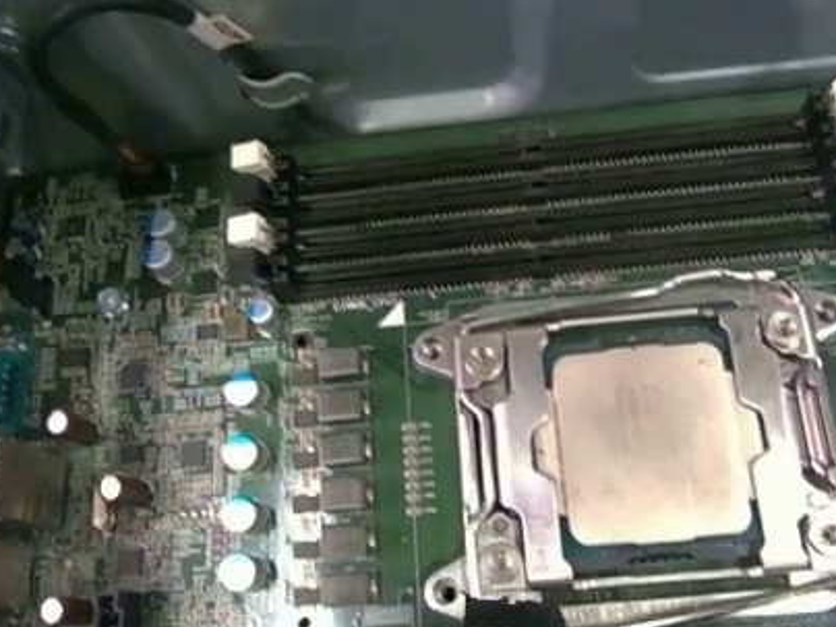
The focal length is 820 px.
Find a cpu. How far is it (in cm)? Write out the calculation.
Position in the image: (652, 441)
Endpoints: (643, 344), (660, 542)
Size in the image = sqrt((660 - 643)^2 + (542 - 344)^2) = 199 px
Actual size ≈ 4.4 cm
Distance = focal length * actual size / size in the image = 820 * 4.4 / 199 = 18.1 cm
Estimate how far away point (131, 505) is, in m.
0.194
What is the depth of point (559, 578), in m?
0.176
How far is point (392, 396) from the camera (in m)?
0.199
